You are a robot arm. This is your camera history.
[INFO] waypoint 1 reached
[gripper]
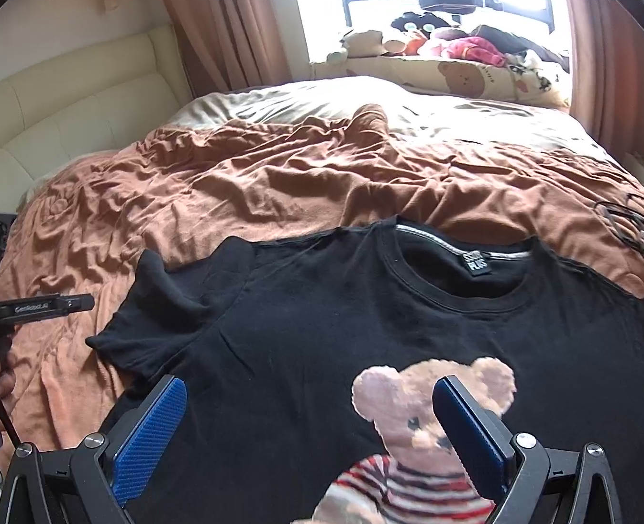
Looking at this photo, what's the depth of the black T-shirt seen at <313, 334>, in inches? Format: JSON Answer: {"result_in": 10.6}
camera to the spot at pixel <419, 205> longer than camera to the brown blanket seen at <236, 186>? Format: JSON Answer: {"result": false}
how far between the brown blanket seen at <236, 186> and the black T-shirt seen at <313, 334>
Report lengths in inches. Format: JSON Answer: {"result_in": 12.4}
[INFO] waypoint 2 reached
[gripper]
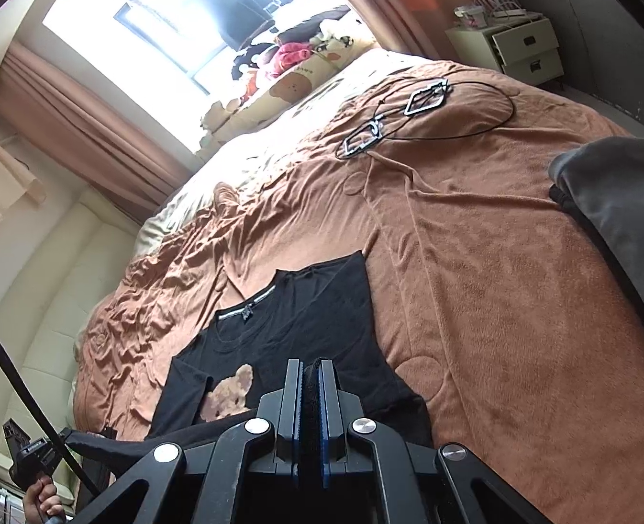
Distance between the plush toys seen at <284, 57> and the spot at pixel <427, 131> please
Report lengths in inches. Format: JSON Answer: {"result_in": 49.4}
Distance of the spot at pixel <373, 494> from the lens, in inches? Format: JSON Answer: {"result_in": 2.2}
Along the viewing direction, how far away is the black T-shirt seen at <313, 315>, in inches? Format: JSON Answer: {"result_in": 14.6}
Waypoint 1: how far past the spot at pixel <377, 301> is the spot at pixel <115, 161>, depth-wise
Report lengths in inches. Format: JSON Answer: {"result_in": 13.5}
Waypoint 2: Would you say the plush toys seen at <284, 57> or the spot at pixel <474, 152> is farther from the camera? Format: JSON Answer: {"result": "plush toys seen at <284, 57>"}
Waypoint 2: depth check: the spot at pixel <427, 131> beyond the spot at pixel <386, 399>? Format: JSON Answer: {"result": true}
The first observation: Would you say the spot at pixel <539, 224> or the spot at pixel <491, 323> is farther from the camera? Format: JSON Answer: {"result": "spot at pixel <539, 224>"}
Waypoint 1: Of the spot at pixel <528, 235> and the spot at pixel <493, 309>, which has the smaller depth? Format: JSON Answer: {"result": "spot at pixel <493, 309>"}
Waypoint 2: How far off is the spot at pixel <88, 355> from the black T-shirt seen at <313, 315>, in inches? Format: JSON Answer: {"result_in": 40.1}
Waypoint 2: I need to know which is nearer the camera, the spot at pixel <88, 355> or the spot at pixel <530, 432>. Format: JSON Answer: {"result": "spot at pixel <530, 432>"}
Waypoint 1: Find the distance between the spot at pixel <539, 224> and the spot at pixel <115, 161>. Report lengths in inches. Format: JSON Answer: {"result_in": 35.3}
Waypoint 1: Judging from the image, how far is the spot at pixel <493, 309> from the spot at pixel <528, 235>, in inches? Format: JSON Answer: {"result_in": 5.1}
